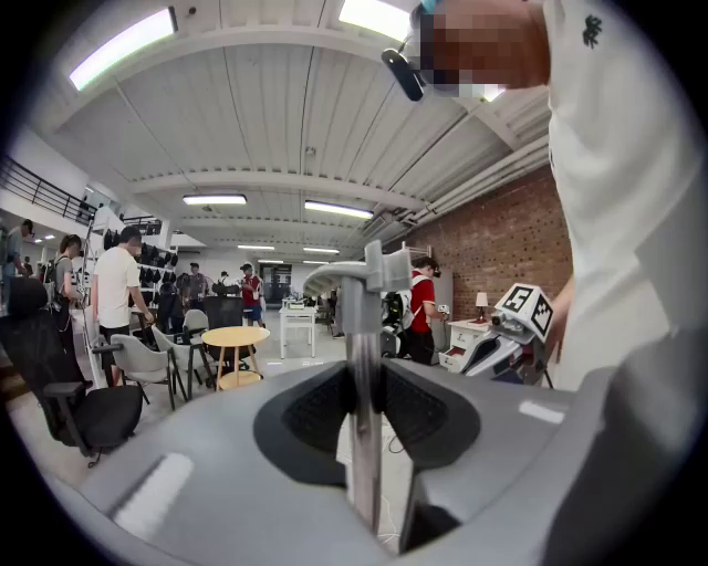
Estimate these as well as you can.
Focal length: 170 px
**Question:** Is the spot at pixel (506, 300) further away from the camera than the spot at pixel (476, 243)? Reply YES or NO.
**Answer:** NO

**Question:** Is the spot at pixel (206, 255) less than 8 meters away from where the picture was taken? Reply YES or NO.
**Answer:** YES

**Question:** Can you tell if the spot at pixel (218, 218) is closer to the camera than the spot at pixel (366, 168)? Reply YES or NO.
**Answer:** NO

